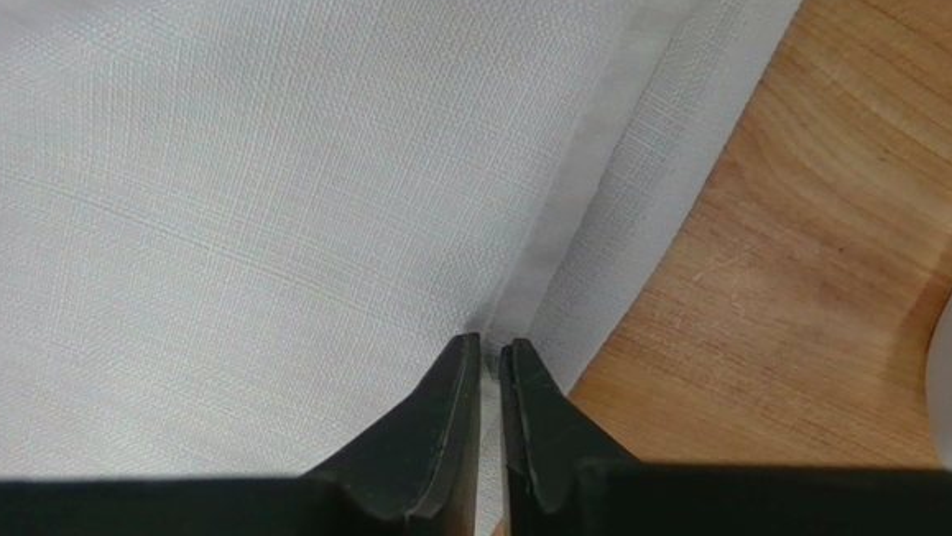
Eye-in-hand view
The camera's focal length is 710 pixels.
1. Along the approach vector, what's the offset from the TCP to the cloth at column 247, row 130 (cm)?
3.2
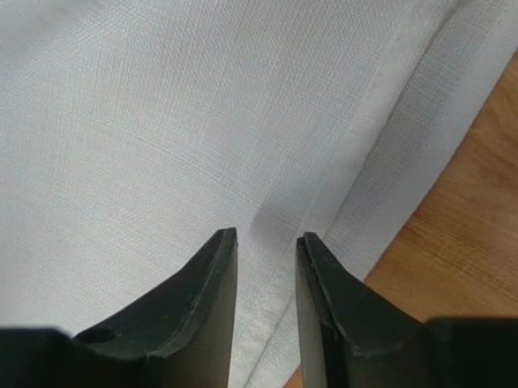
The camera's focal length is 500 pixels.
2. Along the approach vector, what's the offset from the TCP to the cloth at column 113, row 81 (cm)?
5.6
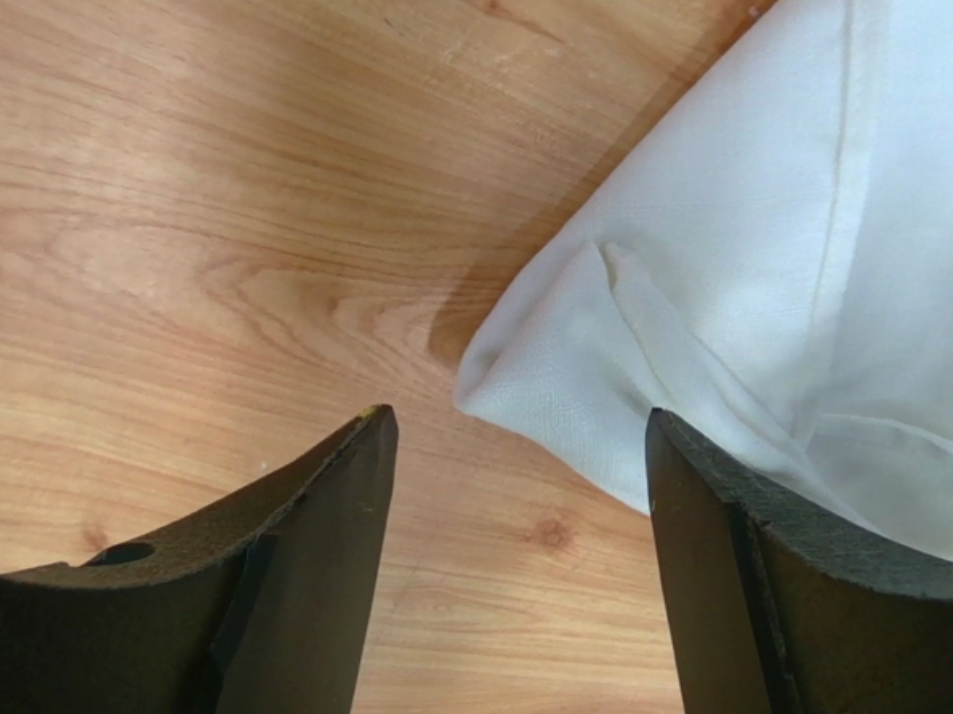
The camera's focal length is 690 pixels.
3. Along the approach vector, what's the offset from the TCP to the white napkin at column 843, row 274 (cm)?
6.8
